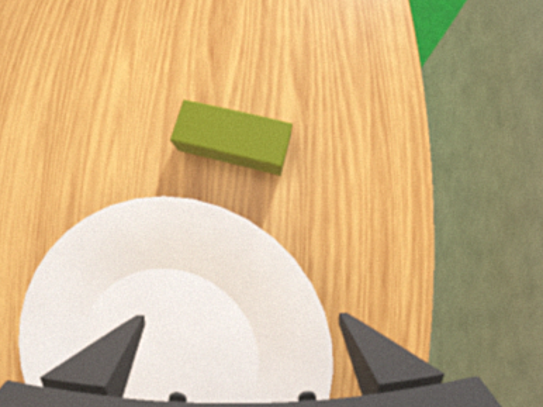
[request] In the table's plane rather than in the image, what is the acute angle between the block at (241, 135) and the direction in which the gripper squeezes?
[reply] About 16°
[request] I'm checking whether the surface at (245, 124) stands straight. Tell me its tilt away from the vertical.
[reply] About 90°
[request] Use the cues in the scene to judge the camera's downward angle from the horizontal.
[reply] About 81°
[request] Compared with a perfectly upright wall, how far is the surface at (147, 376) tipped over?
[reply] About 90°
